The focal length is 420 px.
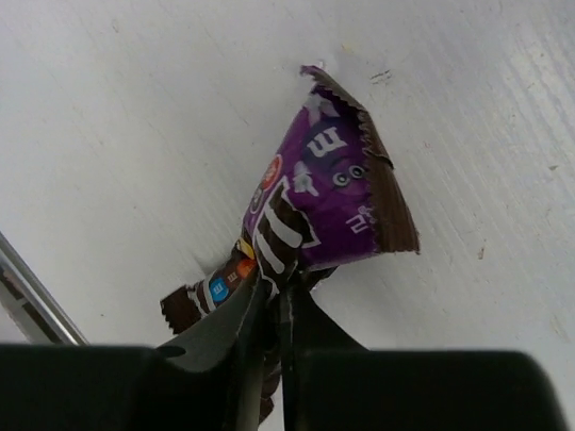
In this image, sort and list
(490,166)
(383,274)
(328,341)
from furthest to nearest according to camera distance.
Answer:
(383,274) → (490,166) → (328,341)

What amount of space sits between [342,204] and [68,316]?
19.2 centimetres

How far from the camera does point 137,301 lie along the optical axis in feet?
0.669

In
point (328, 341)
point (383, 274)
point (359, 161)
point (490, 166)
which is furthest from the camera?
point (383, 274)

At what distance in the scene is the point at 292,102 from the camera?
0.143 m

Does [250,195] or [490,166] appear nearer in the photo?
[490,166]

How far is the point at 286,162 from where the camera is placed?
0.116 m

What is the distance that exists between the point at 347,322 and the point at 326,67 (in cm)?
9.6

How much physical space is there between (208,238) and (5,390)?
0.144 m

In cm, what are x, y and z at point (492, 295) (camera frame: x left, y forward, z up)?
(-7.1, 14.2, -2.8)

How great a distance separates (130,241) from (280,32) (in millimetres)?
114

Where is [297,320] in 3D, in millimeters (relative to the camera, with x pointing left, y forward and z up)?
(-2, 94, -24)

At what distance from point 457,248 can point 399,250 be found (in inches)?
1.89

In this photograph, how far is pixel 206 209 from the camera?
0.171 meters

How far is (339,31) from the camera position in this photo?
13.0cm

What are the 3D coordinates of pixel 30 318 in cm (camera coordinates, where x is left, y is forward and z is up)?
(15.3, 24.6, -6.2)

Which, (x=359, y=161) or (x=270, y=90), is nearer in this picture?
(x=359, y=161)

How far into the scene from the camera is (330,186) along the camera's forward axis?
106 millimetres

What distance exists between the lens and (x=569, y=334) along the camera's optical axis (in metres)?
0.137

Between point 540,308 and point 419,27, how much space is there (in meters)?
0.099

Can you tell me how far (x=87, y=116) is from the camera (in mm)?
175

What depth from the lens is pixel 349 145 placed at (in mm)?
108

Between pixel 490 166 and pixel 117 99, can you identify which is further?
pixel 117 99
